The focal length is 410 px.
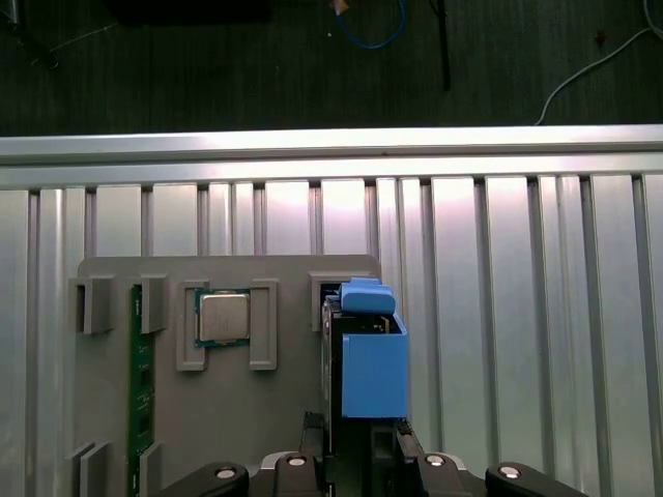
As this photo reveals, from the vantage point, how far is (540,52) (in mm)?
1173

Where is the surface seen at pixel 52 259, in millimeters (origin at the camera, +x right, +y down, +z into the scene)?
(-194, 4, 282)

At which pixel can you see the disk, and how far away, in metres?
(368, 362), 0.122 metres

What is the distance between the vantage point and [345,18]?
3.797 feet

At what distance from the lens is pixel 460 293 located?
290 mm

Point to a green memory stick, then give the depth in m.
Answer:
[136,393], 0.250 m

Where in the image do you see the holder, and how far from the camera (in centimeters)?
[281,415], 27.2 centimeters

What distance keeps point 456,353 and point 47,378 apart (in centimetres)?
28.2

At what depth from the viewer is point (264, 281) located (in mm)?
270

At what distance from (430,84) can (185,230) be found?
1.051 m

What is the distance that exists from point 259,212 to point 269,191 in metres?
0.017

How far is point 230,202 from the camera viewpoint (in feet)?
0.951

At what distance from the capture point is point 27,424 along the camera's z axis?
0.274 metres

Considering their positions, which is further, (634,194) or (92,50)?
(92,50)

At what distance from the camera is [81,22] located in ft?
3.725

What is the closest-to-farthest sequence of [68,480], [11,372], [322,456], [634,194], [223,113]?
[322,456]
[68,480]
[11,372]
[634,194]
[223,113]

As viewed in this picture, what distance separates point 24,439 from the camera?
0.274 meters

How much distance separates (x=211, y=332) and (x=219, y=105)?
3.296 feet

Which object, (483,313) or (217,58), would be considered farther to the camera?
(217,58)

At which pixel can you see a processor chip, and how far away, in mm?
(223, 316), 266 mm

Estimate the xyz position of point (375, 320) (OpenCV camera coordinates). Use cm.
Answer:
(1.4, 2.2, 13.2)
